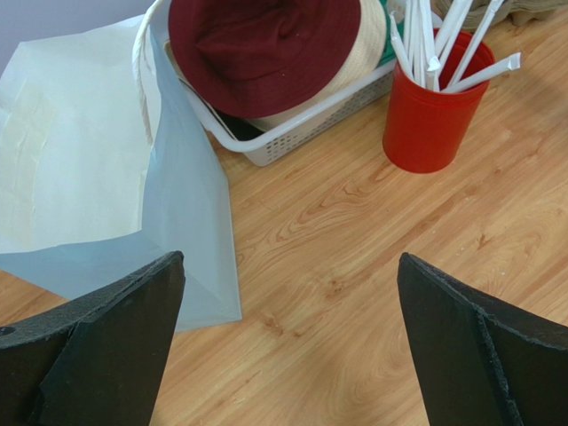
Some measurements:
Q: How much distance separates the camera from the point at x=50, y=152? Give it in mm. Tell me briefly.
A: The camera sees the point at x=50, y=152 at a depth of 361 millimetres.
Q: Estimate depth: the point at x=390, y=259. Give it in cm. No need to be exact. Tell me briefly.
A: The point at x=390, y=259 sits 48 centimetres from the camera.
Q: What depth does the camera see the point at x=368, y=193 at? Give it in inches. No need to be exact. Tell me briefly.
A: The camera sees the point at x=368, y=193 at a depth of 21 inches.
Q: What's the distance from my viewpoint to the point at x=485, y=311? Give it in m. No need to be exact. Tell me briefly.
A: The depth of the point at x=485, y=311 is 0.09 metres.
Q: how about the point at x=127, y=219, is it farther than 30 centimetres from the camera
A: yes
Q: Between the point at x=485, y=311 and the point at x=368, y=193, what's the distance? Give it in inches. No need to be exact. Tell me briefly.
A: Taking depth into account, the point at x=485, y=311 and the point at x=368, y=193 are 18 inches apart.
